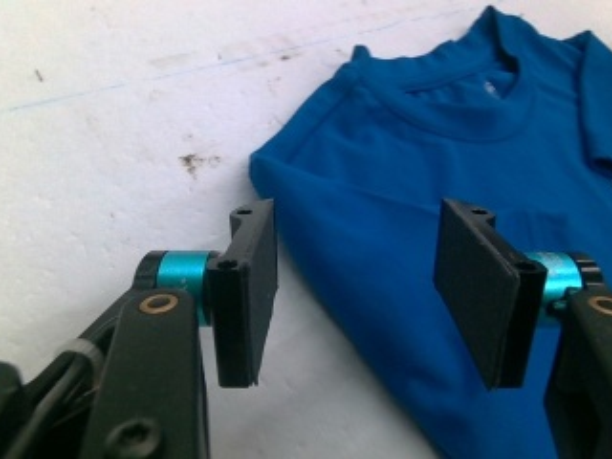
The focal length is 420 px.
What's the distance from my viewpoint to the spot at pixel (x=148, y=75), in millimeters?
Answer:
about 157 mm
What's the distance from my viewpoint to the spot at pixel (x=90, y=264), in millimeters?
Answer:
about 114 mm
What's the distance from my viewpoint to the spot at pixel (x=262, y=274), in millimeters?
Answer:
about 89 mm
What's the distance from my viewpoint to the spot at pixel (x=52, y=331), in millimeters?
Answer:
about 103 mm
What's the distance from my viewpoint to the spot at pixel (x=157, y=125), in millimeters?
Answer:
about 146 mm
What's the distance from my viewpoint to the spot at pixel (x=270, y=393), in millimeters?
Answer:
about 111 mm
